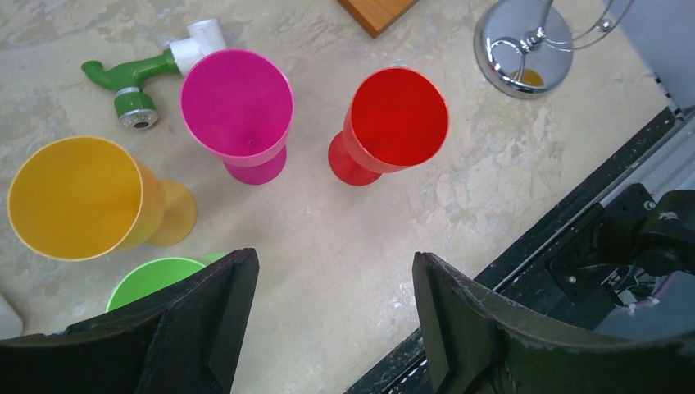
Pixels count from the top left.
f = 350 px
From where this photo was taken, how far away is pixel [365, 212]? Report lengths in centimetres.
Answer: It's about 44.2 cm away.
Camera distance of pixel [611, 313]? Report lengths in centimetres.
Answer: Close to 48.3 cm.
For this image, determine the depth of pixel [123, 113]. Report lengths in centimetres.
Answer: 36.7 cm.
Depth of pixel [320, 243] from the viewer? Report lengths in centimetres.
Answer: Its depth is about 42.8 cm.
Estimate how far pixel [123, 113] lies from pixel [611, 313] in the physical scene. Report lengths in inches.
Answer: That's roughly 26.0 in.
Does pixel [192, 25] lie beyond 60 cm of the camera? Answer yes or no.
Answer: No.
